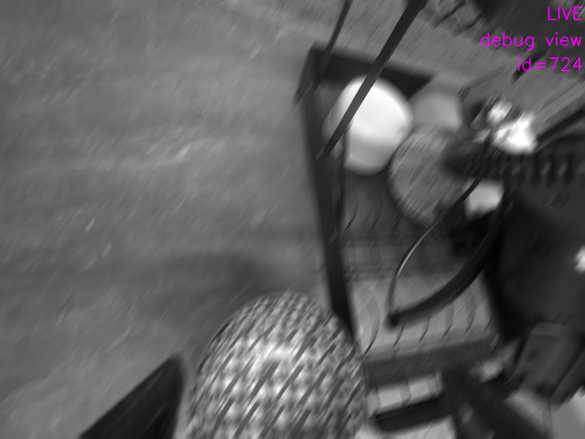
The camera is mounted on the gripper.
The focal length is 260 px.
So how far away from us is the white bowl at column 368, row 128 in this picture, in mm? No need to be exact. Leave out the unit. 300
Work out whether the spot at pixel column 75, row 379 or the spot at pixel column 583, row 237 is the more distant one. spot at pixel column 75, row 379
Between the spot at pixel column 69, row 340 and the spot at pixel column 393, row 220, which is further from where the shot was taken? spot at pixel column 393, row 220
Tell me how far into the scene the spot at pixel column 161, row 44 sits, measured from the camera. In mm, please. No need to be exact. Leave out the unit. 366
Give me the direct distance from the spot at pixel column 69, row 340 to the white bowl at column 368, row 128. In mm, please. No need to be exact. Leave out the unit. 342
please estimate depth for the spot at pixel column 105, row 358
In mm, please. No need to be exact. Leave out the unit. 226
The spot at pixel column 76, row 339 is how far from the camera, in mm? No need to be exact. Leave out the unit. 226
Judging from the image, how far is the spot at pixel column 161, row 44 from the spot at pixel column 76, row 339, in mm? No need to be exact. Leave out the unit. 343
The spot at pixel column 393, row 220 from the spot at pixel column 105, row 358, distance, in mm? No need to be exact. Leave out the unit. 335
